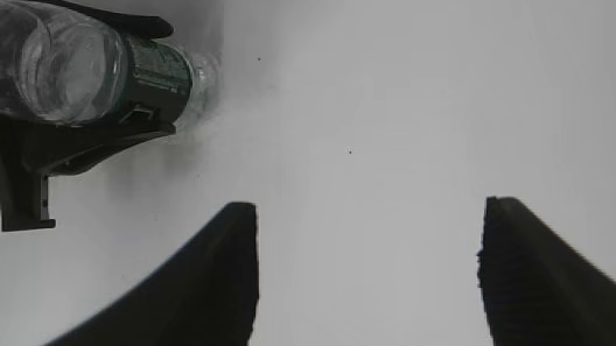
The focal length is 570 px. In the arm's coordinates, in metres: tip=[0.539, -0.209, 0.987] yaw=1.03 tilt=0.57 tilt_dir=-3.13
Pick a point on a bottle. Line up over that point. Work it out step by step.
Bottle: pixel (74, 71)
Going straight down, the gripper lands at: (484, 186)
Error right in the image ≈ -0.169 m
Error up in the image ≈ 0.057 m
Image right, in the arm's axes = (cos(yaw), sin(yaw)) = (cos(1.03), sin(1.03)) = (0.515, 0.857)
Image up, in the arm's axes = (-sin(yaw), cos(yaw)) = (-0.857, 0.515)
Move = error right * image right + error up * image up = -0.169 * (0.515, 0.857) + 0.057 * (-0.857, 0.515) = (-0.136, -0.115) m
New position = tip + move = (0.539, -0.209) + (-0.136, -0.115) = (0.403, -0.324) m
Distance to move = sqrt((-0.136)^2 + (-0.115)^2) = 0.178 m
Lined up to begin with (within 0.02 m)? 0.178 >= 0.02, so no
